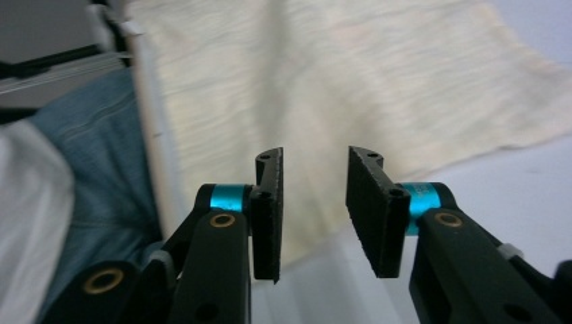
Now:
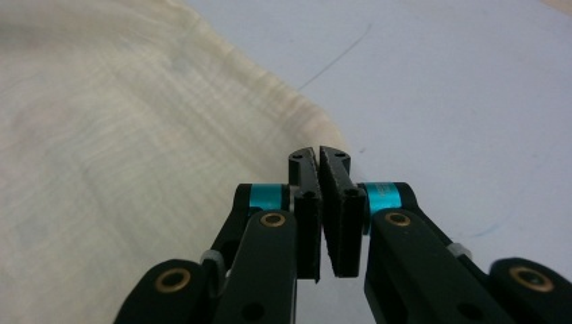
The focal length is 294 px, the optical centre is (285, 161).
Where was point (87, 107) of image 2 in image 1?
[420, 30]
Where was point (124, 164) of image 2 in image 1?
[460, 68]
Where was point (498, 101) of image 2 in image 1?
out of view
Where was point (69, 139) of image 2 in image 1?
[411, 46]
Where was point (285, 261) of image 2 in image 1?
on the gripper
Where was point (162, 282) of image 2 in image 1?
on the gripper
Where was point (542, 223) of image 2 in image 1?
out of view
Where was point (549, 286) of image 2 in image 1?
on the gripper
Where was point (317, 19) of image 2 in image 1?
out of view
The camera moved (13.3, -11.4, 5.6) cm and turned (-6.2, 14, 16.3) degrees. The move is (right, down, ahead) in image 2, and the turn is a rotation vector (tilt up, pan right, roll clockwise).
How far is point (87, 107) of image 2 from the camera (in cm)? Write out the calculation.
Match in image 1: (420, 30)
Lens distortion: small
With the camera's turn undone = (420, 30) rotated by (6.2, -14, -16.3) degrees = (301, -23)
Disparity in x = 301 - 87 = 214 px
Pixels from centre = 301 - 285 = 16 px
Depth = (focal length · move right - pixels from centre · move ahead) / disparity = (294 · 13.3 - 16 · 5.6) / 214 = (3910.2 - 89.6) / 214 = 3820.6 / 214 = 17.9 cm
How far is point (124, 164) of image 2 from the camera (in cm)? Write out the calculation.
Match in image 1: (460, 68)
Lens distortion: small
With the camera's turn undone = (460, 68) rotated by (6.2, -14, -16.3) degrees = (346, 9)
Disparity in x = 346 - 124 = 222 px
Pixels from centre = 346 - 285 = 61 px
Depth = (focal length · move right - pixels from centre · move ahead) / disparity = (294 · 13.3 - 61 · 5.6) / 222 = (3910.2 - 341.6) / 222 = 3568.6 / 222 = 16.1 cm
